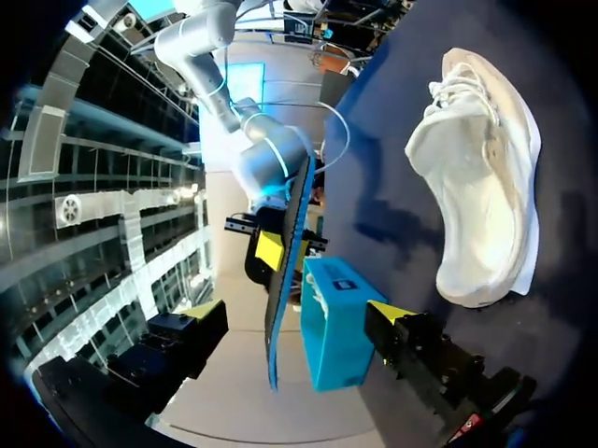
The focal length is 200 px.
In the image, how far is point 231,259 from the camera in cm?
261.6

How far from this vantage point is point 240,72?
54.42 inches

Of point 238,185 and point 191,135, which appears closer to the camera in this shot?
point 238,185

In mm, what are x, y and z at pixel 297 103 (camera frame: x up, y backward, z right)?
(1427, -1917, 7)

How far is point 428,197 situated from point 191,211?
7.597m

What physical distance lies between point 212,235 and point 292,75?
2221 mm

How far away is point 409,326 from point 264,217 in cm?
21.8

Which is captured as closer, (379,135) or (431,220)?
(431,220)

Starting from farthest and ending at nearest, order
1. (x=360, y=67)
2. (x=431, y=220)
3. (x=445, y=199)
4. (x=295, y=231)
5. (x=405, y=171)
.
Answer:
(x=360, y=67) > (x=405, y=171) > (x=431, y=220) > (x=445, y=199) > (x=295, y=231)

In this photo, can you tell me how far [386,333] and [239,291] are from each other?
2772mm

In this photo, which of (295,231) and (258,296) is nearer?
(295,231)

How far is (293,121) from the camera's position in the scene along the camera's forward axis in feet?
6.561

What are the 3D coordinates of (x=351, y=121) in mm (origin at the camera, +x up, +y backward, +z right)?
(372, -596, 190)

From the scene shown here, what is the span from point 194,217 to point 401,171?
25.227 feet

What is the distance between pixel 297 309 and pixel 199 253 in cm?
573.1

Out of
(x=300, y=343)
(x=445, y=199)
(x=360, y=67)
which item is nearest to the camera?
(x=445, y=199)

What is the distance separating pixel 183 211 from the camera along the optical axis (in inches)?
242.81

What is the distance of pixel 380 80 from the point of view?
364 millimetres

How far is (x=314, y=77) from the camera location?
168.0 cm

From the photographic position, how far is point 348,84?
117.4 centimetres

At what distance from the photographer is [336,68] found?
1.301 m

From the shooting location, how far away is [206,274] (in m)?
6.964

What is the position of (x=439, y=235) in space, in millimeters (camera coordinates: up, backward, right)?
(-10, -247, 220)
